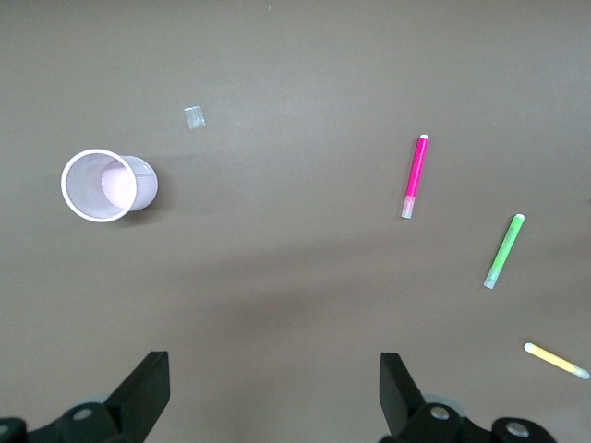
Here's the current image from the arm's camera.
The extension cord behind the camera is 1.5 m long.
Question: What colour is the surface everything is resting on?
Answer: Greyish brown

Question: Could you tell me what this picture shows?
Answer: A gripper with two black fingers is over a plain grey-brown surface with a tipped-over white cup, three colourful pens and a small clear scrap on it.

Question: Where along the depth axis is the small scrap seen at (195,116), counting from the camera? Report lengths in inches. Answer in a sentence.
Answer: The small scrap seen at (195,116) sits about 20 inches away.

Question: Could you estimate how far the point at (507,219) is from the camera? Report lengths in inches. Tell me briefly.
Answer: Depth: 22 inches.

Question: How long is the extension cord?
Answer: 1.5 m

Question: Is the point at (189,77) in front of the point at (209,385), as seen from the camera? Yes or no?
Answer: Yes

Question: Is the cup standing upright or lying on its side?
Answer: The cup is lying on its side.

